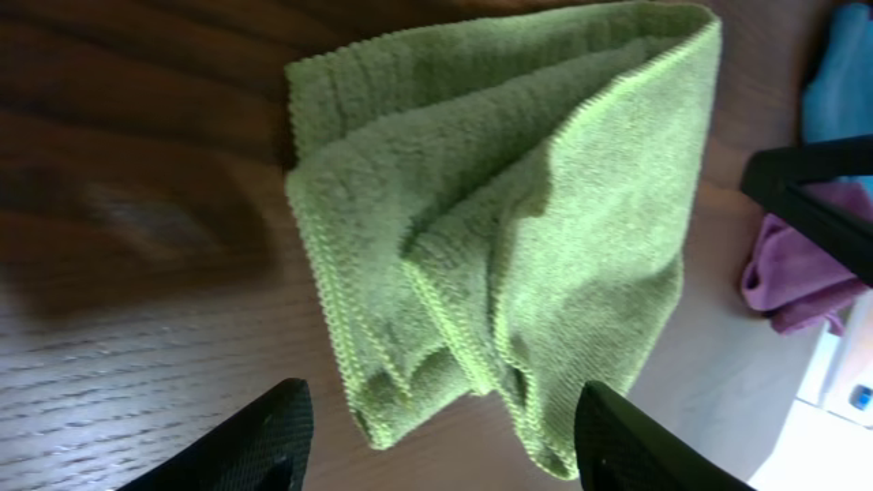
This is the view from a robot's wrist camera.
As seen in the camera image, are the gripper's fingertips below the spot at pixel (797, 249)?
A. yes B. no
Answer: A
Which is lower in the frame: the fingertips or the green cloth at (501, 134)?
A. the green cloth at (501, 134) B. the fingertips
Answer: B
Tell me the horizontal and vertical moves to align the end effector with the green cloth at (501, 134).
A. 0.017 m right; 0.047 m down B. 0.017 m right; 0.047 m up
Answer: B
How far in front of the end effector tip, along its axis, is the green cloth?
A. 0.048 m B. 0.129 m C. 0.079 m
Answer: A
